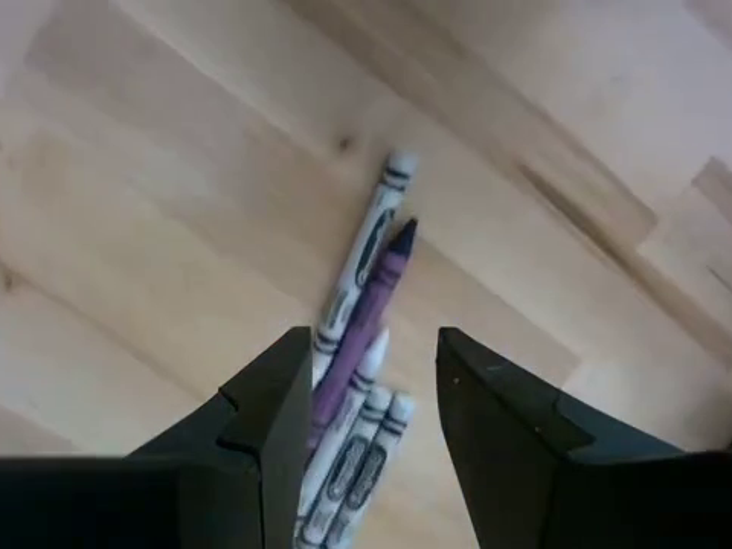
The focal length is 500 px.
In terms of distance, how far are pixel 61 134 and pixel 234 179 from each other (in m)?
0.055

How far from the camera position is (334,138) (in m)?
0.163

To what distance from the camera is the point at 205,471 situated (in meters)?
0.037

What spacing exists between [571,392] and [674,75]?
0.121 m

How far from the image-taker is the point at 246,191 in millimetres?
163

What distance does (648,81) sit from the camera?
6.87 inches

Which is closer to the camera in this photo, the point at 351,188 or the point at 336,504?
the point at 351,188

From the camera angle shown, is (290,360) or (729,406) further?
(729,406)

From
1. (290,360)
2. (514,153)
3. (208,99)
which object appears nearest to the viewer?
(290,360)

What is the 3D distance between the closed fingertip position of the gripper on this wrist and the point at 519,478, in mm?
43

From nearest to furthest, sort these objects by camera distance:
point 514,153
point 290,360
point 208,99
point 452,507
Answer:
point 290,360 < point 208,99 < point 514,153 < point 452,507

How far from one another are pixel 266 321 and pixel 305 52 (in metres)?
0.090

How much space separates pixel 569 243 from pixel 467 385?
0.383 feet

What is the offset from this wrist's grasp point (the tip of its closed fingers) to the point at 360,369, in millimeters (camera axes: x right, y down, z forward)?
(-6, 16, 72)

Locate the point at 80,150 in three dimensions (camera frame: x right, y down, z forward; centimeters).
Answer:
(-9.1, -3.9, 15.1)

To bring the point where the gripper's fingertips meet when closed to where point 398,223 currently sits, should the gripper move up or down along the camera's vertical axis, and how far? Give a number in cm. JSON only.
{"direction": "up", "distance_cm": 3.6}

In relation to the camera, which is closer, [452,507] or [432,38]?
[432,38]

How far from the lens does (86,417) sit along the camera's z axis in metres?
0.173

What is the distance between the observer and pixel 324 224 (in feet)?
0.557

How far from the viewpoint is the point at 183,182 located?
0.521 feet

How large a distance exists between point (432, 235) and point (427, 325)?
34 millimetres

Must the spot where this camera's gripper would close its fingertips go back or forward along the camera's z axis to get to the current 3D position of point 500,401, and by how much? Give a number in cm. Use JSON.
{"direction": "back", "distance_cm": 3.3}

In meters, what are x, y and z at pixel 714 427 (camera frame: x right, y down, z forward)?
(0.147, 0.065, 0.217)

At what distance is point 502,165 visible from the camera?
17.5 cm

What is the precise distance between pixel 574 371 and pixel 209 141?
161 millimetres

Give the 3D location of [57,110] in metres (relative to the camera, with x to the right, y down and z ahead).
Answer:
(-0.096, -0.051, 0.147)

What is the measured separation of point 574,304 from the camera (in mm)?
193
